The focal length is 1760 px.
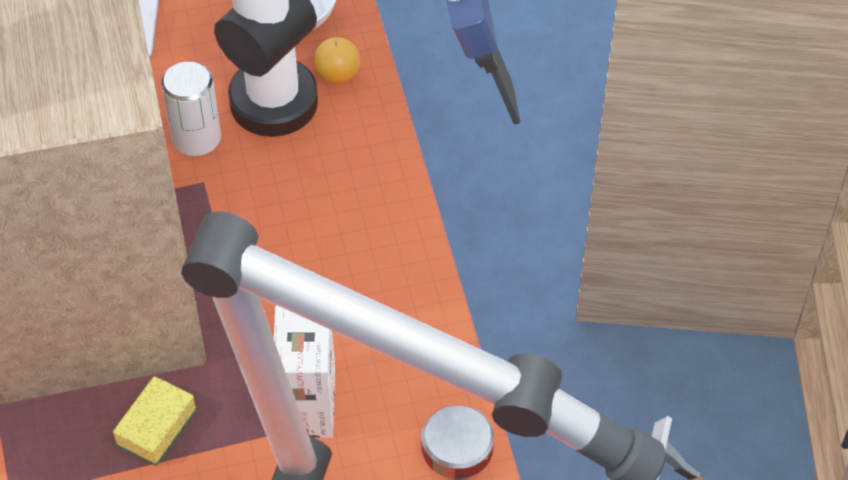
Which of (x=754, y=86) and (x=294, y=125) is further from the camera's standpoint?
(x=754, y=86)

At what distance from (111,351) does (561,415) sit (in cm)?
67.0

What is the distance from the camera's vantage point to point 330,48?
2.373m

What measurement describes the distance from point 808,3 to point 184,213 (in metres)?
0.878

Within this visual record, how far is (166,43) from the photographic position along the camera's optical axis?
2.454 meters

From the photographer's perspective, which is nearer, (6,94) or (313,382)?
(6,94)

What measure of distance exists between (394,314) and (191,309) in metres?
0.504

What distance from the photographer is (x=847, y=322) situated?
283.6 cm

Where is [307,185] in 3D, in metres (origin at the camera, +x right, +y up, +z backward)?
(-0.153, 0.072, -2.310)

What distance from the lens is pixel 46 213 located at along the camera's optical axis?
1846mm

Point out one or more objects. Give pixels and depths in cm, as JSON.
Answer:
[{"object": "can", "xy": [191, 108], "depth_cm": 225.4}]

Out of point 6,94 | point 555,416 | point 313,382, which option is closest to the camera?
point 555,416

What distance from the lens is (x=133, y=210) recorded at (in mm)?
1876

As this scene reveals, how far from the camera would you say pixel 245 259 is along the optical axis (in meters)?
1.576

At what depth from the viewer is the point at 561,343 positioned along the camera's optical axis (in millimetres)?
3023

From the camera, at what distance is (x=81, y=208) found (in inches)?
72.95

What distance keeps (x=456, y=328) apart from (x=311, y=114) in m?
0.384

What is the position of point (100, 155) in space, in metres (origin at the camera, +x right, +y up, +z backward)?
(-0.329, 0.086, -1.791)
